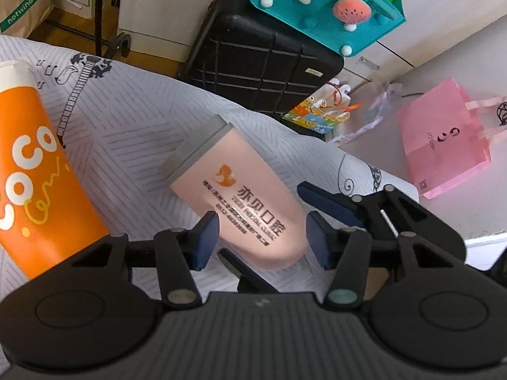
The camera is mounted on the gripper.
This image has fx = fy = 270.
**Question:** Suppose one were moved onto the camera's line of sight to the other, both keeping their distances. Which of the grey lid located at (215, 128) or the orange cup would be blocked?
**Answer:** the grey lid

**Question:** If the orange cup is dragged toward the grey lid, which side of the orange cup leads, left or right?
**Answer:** right

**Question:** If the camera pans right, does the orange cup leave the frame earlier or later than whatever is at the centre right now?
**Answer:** earlier

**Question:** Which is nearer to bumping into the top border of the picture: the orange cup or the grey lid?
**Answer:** the grey lid

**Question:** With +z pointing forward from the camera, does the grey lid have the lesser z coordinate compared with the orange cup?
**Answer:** no

